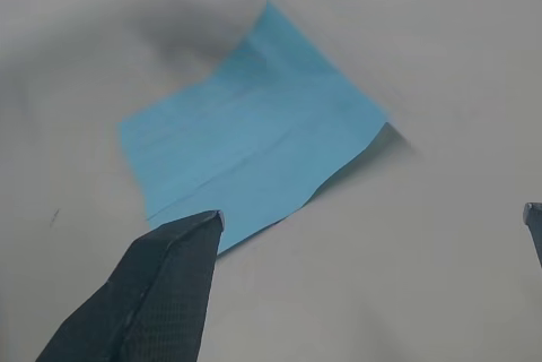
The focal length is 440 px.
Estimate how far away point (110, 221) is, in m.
0.23
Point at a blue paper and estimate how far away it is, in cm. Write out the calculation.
Location: (244, 143)
Endpoints: (147, 216), (334, 66)
Size in pixels = √((334 − 147)² + (216 − 66)²) = 240 px
Physical size ≈ 13.4 cm
Depth = focal length × physical size / size in pixels = 440 × 13.4 / 240 = 24.6 cm
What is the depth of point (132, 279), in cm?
6.6
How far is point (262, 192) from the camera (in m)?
0.22
